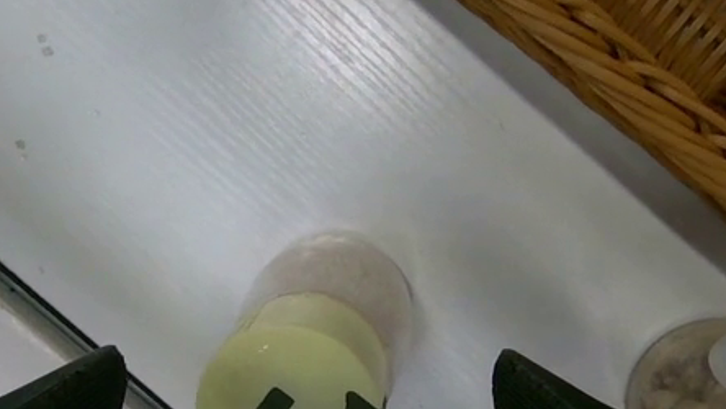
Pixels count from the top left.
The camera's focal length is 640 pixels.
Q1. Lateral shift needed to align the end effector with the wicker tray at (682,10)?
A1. 0.125 meters right

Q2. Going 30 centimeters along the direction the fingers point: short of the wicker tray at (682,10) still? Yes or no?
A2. no

